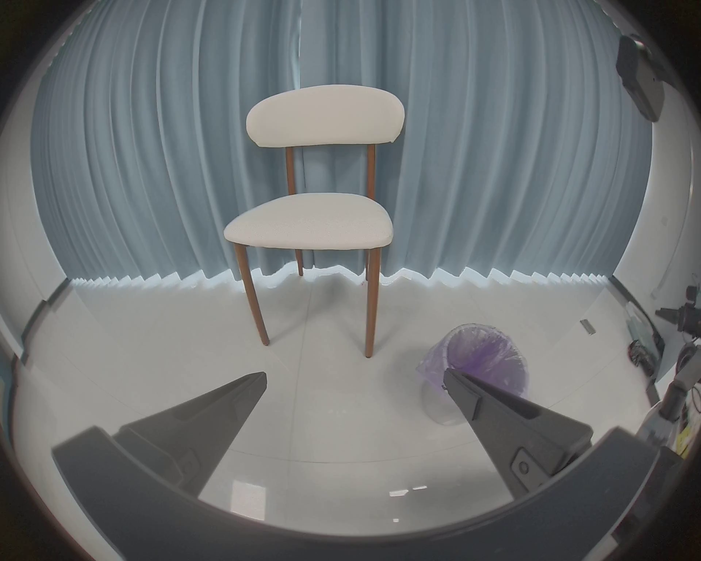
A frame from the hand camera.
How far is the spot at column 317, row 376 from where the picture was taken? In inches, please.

approx. 22.1 in

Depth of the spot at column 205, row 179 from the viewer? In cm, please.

approx. 56.5 cm

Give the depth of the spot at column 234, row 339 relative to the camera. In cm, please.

approx. 64.1 cm

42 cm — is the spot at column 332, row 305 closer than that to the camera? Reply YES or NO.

NO

